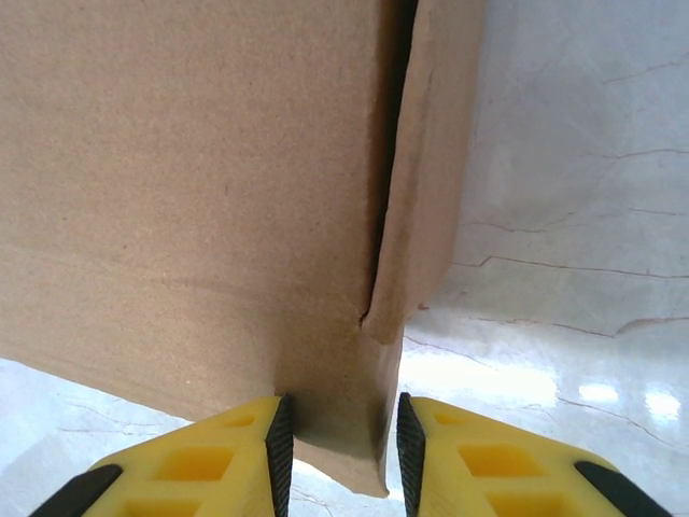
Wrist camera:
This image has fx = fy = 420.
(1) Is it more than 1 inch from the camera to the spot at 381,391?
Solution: yes
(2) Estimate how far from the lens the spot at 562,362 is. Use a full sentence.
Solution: From the lens, the spot at 562,362 is about 4.3 inches away.
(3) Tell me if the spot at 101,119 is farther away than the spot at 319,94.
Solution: yes
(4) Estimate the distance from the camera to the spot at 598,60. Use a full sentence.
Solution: The picture puts the spot at 598,60 at a depth of 3.5 inches.
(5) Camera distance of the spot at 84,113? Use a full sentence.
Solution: The camera's distance to the spot at 84,113 comes out to 3.7 inches.
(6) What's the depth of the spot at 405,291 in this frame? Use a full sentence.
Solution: In this image, the depth of the spot at 405,291 is roughly 3.1 inches.
